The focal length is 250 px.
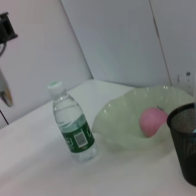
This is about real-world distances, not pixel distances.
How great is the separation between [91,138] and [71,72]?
491 millimetres

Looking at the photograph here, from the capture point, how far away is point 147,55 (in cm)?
67.8

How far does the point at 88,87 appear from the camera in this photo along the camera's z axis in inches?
37.30

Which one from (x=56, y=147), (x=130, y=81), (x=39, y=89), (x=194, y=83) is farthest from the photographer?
(x=39, y=89)

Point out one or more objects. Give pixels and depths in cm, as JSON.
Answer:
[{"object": "pale green fruit plate", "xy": [122, 127], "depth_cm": 59.6}]

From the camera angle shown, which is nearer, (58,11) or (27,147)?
(27,147)

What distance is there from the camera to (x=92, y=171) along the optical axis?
0.51 metres

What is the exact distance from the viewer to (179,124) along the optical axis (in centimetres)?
40.6

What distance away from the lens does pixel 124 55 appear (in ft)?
2.51

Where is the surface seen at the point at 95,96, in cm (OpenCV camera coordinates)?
(-0.9, -0.4, 84.6)

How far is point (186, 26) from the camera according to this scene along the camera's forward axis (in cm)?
53.8

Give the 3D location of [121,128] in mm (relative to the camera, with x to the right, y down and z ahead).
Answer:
(56, 72, 595)

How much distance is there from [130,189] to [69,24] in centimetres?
68.4

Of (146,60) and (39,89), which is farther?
(39,89)

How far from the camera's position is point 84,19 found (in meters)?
0.85

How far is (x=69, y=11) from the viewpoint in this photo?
0.90 m

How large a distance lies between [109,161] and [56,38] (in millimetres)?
561

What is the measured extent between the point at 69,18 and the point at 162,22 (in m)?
0.44
